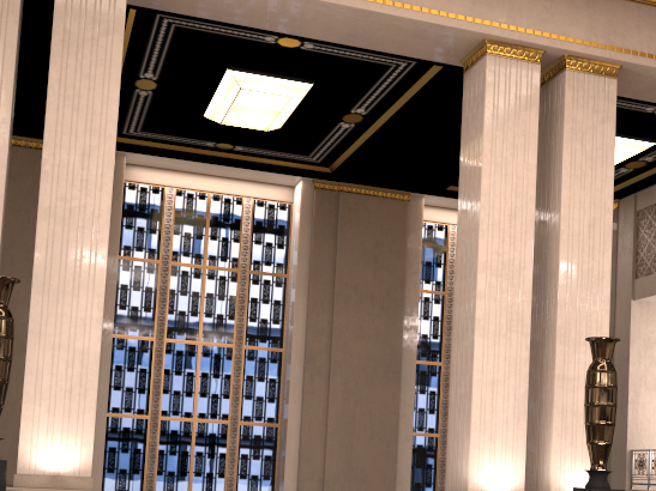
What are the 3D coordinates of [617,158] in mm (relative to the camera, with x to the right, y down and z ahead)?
(4475, -1343, 16394)

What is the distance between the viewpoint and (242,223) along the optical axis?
19.0 metres

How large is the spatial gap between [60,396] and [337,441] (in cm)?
822

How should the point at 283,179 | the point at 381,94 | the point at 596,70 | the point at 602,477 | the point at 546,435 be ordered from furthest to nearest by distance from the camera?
the point at 283,179 > the point at 381,94 > the point at 596,70 > the point at 546,435 > the point at 602,477

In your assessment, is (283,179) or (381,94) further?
(283,179)

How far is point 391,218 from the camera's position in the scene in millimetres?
19116

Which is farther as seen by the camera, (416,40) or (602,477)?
(416,40)

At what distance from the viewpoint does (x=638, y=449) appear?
17.4 meters

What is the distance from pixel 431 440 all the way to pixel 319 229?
4.38 meters

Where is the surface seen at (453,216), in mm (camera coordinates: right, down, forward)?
(2388, -548, 20132)

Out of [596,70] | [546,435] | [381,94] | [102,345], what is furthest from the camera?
[102,345]

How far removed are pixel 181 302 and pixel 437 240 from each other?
4937mm

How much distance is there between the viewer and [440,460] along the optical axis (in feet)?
62.8

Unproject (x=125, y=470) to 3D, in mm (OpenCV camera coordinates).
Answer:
(-3404, 3770, 17676)

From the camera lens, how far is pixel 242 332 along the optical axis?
1864cm

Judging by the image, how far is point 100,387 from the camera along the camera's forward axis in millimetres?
17287

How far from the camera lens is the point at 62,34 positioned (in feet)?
37.0

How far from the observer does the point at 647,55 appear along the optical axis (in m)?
13.0

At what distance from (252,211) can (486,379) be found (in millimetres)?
8223

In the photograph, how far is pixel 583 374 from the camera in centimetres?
1215

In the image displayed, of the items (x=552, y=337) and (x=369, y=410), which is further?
(x=369, y=410)

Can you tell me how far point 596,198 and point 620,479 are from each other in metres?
6.85

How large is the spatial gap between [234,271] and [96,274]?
7963 millimetres
